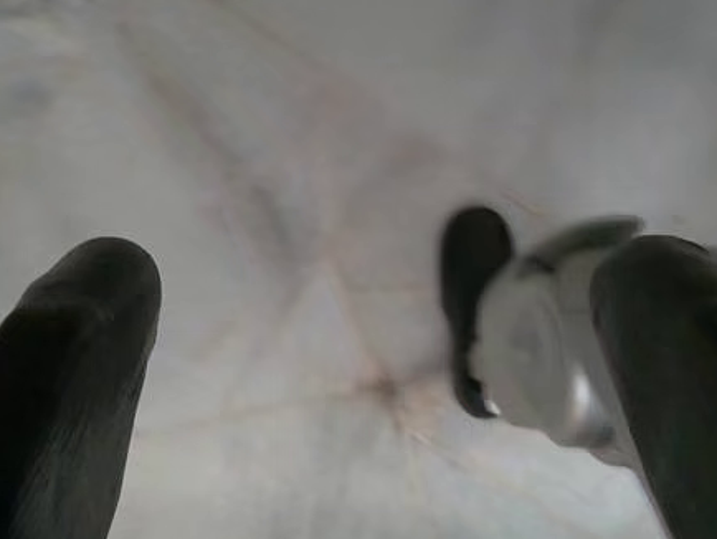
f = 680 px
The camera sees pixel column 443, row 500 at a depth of 63.0 centimeters.
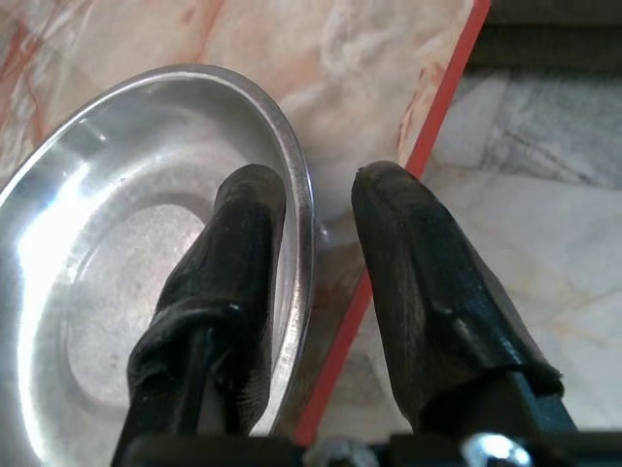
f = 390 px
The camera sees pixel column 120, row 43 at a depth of 28.1 centimeters.
